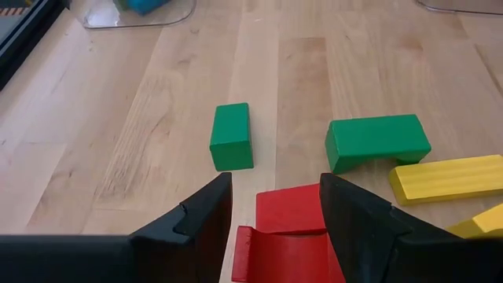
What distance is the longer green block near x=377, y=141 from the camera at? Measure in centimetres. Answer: 16.9 cm.
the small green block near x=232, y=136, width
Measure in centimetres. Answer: 2.9 cm.
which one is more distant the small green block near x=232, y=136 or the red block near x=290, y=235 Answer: The small green block.
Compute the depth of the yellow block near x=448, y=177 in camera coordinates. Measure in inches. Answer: 6.6 in.
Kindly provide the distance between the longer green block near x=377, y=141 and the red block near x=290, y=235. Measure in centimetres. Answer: 8.5 cm.
